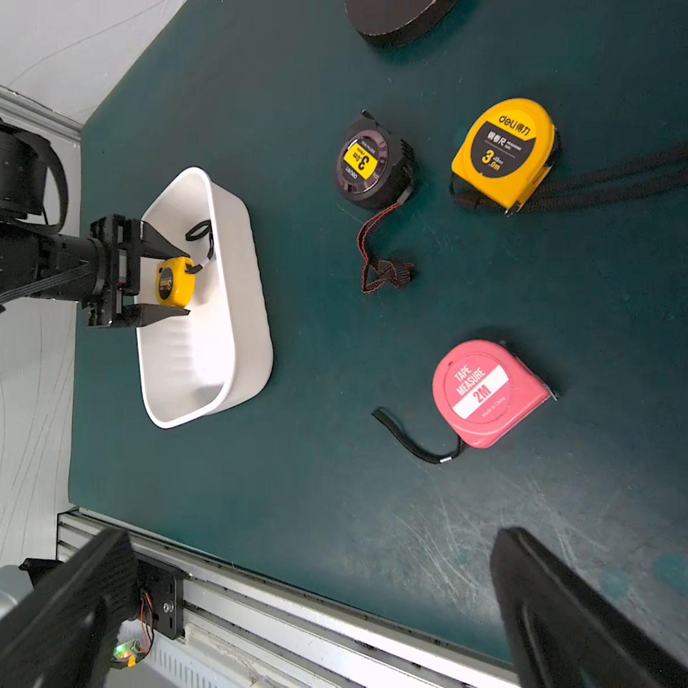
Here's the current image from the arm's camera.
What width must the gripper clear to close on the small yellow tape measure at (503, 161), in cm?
5.9 cm

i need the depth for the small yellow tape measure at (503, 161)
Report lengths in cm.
24.9 cm

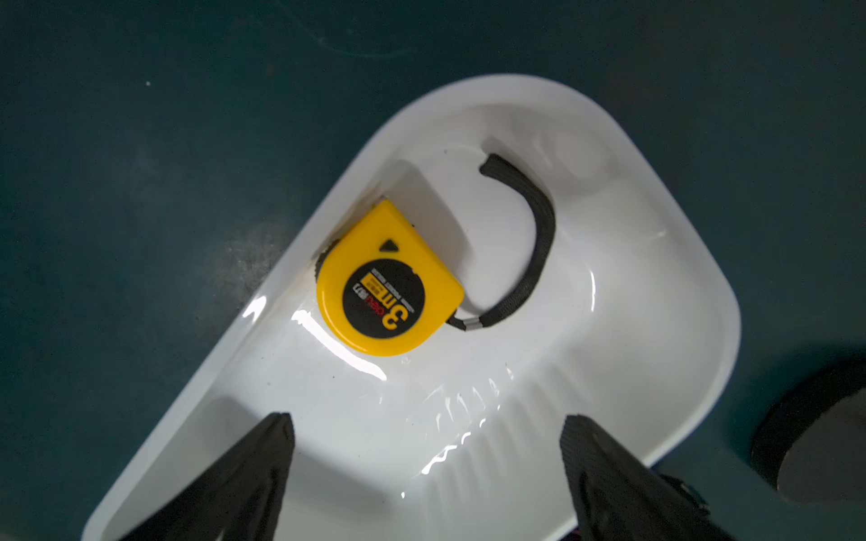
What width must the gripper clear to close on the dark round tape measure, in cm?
3.5 cm

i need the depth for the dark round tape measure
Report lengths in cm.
12.9 cm

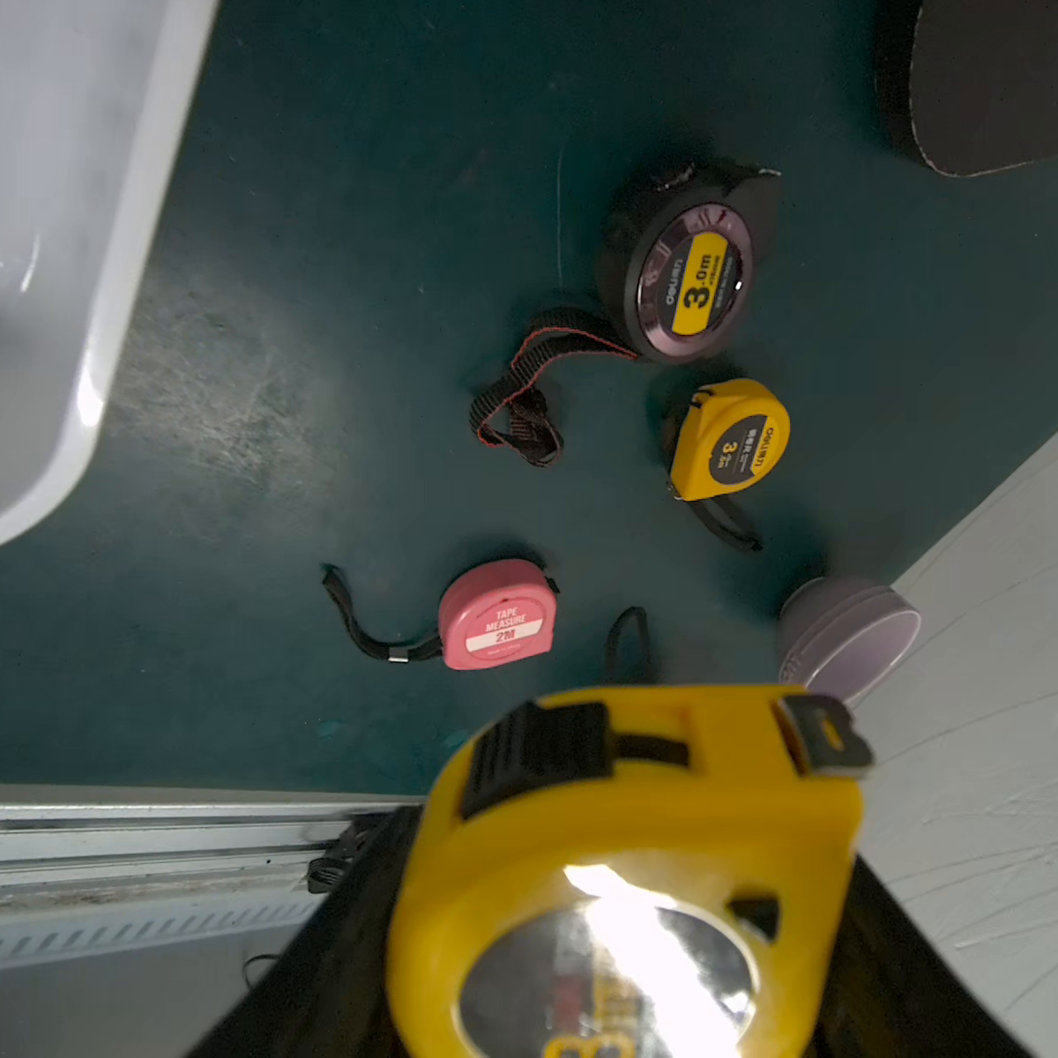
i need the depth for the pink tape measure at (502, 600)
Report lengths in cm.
28.9 cm

